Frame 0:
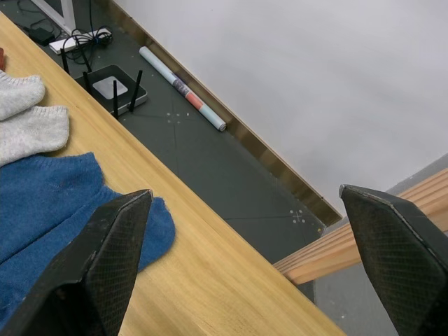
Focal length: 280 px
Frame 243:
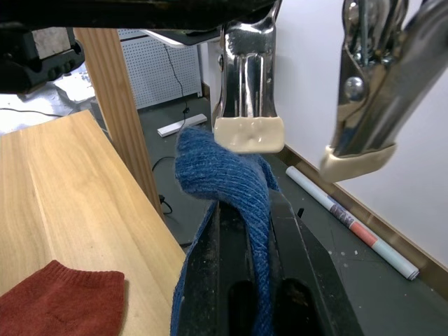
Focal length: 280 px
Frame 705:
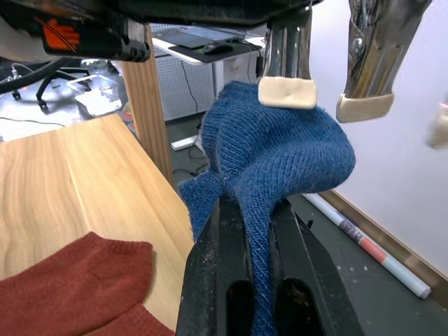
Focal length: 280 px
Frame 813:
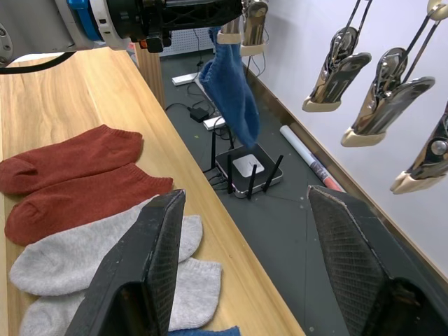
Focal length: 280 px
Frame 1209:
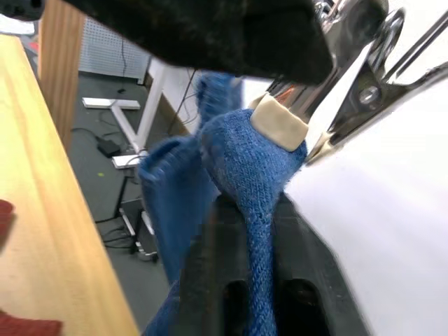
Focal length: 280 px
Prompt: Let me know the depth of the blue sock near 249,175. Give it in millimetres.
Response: 76

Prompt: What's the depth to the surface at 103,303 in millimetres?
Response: 204

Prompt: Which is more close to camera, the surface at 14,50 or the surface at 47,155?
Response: surface at 47,155

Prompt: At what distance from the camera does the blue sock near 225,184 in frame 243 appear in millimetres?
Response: 74

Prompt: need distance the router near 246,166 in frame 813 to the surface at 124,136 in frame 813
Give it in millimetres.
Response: 769

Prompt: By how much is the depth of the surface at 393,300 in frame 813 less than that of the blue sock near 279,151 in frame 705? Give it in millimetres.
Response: 34

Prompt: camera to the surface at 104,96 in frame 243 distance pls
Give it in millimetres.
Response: 384

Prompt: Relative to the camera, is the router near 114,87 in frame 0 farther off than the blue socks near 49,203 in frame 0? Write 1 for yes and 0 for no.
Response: 1

